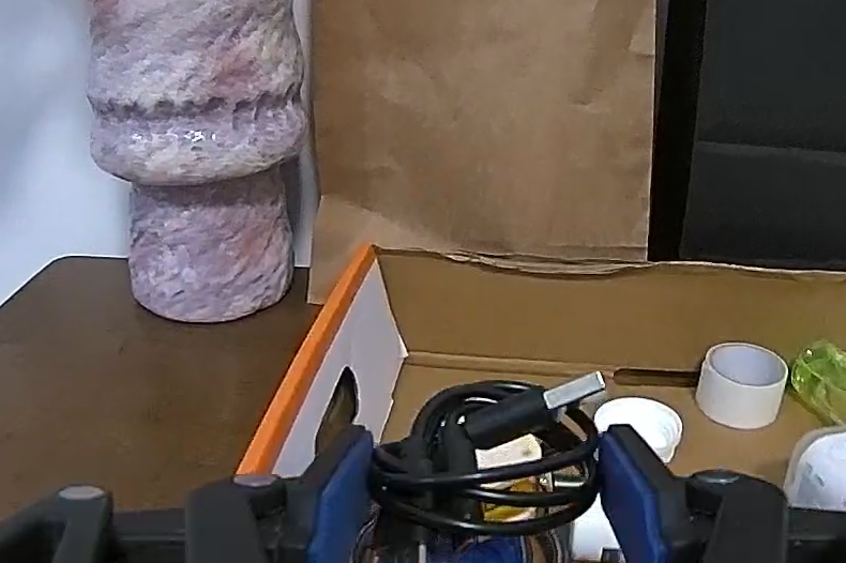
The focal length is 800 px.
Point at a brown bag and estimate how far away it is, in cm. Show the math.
Location: (484, 69)
Opposite edges: (310, 17), (654, 19)
Span in pixels = √((654 − 310)² + (19 − 17)²) = 344 px
Physical span ≈ 20.8 cm
Depth = focal length × physical span / span in pixels = 800 × 20.8 / 344 = 48.4 cm
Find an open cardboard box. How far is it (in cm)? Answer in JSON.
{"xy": [602, 283], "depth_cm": 41.5}
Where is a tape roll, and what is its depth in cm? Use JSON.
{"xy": [743, 384], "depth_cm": 38.2}
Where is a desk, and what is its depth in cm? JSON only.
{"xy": [13, 390], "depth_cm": 38.9}
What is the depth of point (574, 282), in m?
0.42
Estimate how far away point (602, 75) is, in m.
0.45
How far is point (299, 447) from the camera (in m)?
0.28
